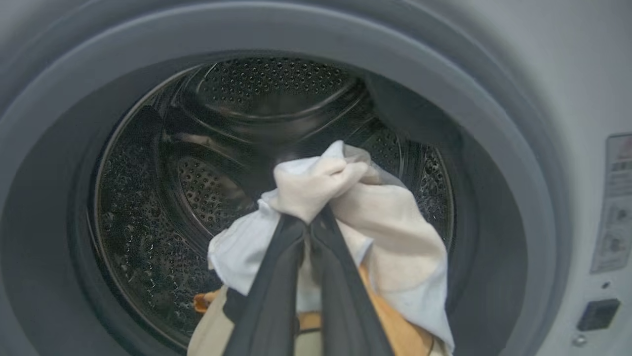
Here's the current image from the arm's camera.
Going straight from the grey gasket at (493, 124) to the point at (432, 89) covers 32 mm.
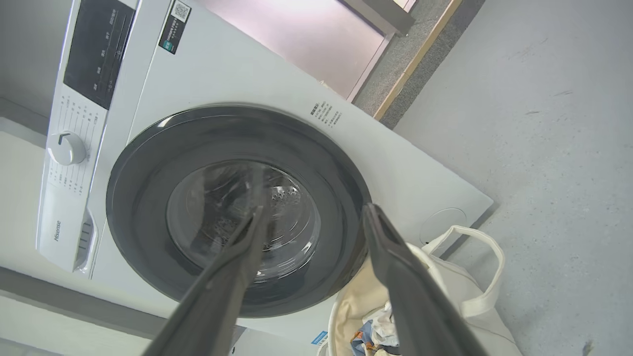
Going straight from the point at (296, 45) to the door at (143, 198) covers 1188 mm.
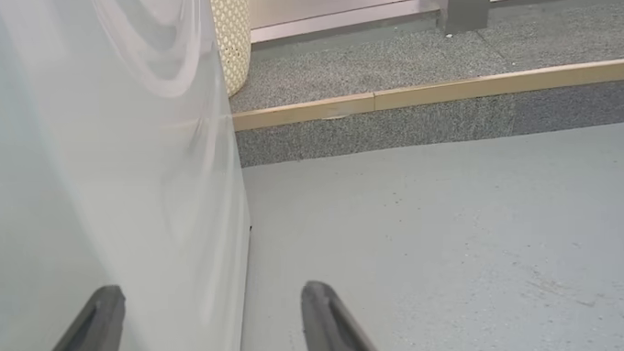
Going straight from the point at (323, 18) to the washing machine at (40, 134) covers 1080 mm.
